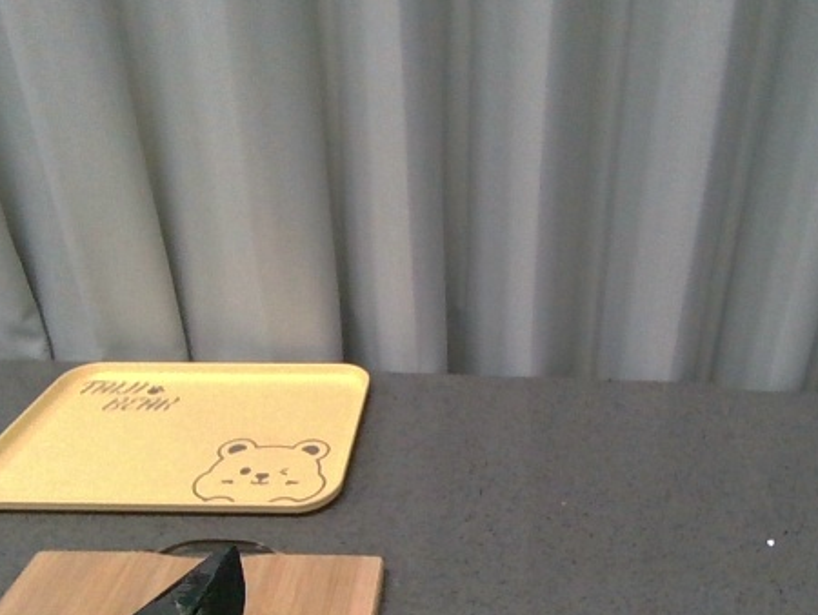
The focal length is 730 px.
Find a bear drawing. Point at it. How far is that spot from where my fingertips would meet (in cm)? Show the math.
Where the fingertips would meet: at (522, 564), depth ≈ 10.0 cm
Bear drawing: at (253, 473), depth ≈ 59.0 cm
Ahead = object depth - fingertip depth = 59.0 - 10.0 = 49.0 cm
Right of the fingertips ≈ -18.1 cm
Down from the fingertips ≈ 3.6 cm
Straight-line distance = √(ahead² + right² + down²) = √(49.0² + (-18.1)² + 3.6²) = 52.4 cm
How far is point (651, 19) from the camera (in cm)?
59.0
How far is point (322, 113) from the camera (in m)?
0.638
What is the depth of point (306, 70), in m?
0.609
